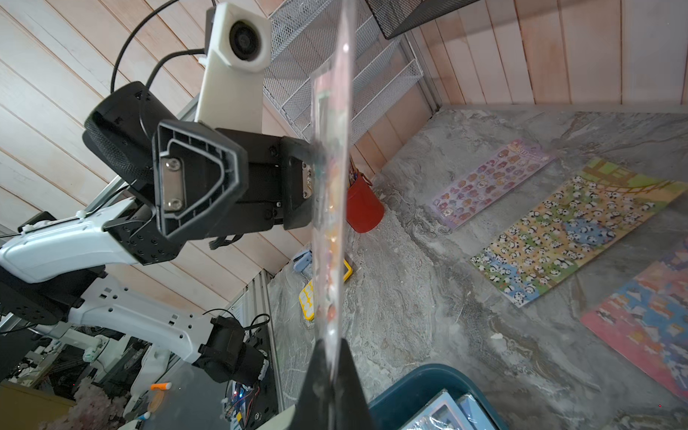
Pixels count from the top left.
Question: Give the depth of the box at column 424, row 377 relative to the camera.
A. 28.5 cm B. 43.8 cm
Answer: A.

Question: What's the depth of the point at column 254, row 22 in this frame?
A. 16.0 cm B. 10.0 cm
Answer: A.

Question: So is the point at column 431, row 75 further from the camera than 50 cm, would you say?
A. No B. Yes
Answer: B.

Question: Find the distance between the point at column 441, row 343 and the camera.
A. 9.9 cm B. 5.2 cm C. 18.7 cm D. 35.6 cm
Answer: D.

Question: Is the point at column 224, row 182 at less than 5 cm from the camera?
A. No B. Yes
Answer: A.

